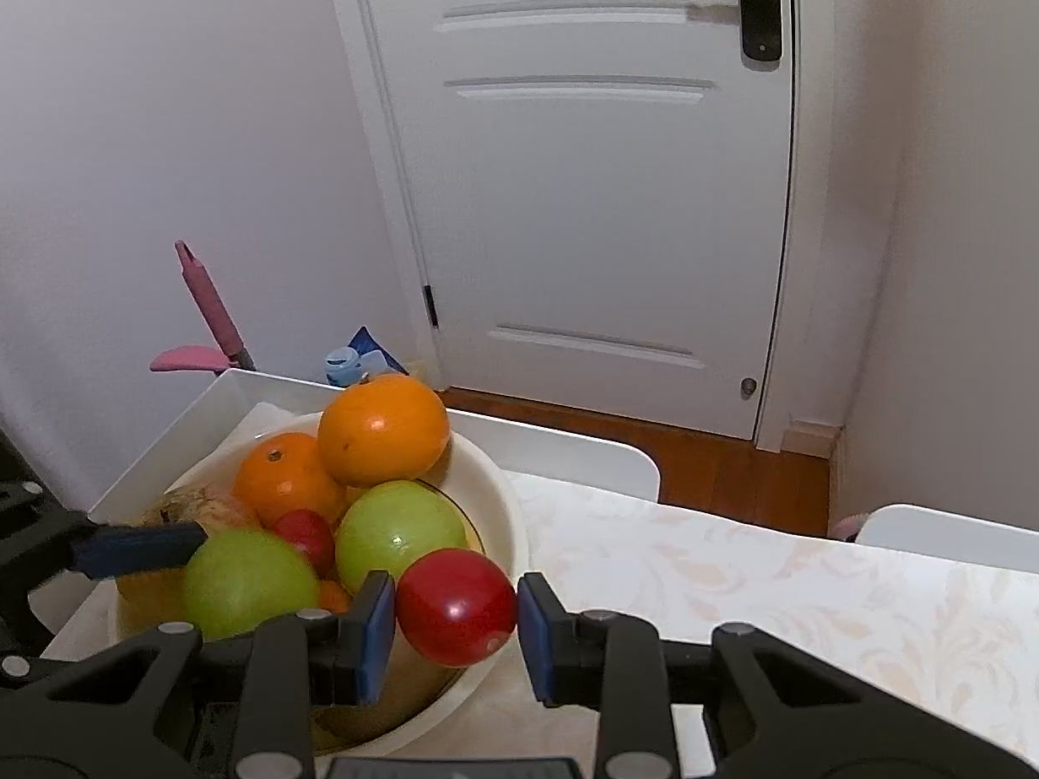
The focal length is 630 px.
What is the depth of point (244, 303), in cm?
100.2
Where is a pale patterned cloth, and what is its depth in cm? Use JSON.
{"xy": [824, 595], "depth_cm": 24.3}
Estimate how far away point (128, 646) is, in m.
0.081
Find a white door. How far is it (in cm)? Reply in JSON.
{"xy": [613, 173], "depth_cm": 103.2}
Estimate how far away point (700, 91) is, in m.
0.852
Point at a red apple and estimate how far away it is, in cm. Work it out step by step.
Pixel: (457, 608)
Edges: (415, 562), (495, 650)
Size in the image = √((495 − 415)² + (650 − 562)²) = 119 px
Real size ≈ 2.7 cm
Distance from the camera = focal length × real size / size in the image = 630 × 2.7 / 119 = 14.3 cm
